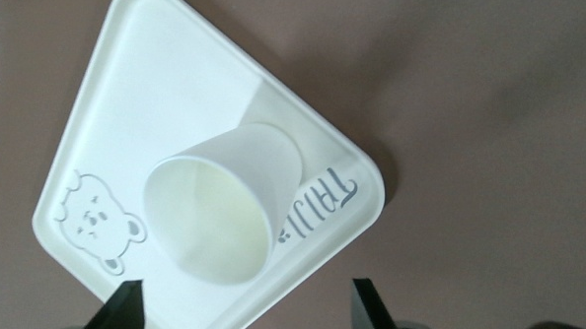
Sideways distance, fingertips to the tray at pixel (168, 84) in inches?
2.3 in left
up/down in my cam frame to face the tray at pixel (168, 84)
Up
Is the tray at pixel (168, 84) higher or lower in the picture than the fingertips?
Higher
